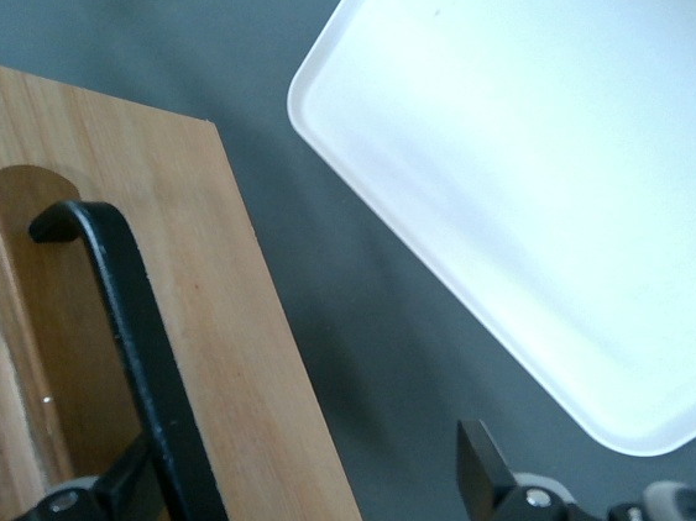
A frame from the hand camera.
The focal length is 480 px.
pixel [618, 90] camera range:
0.29 meters
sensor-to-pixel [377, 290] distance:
0.39 meters
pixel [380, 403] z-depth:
0.40 meters
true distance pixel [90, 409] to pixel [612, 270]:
0.29 meters
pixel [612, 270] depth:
0.30 meters
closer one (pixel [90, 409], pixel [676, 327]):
pixel [90, 409]
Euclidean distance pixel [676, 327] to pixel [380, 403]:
0.22 meters
